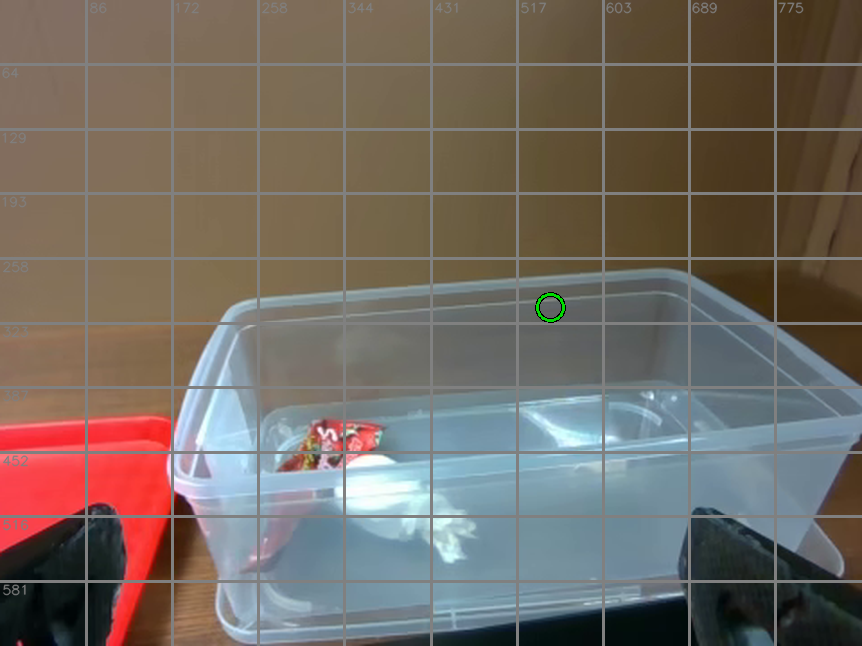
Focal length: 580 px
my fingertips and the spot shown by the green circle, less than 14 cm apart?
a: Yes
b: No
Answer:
b
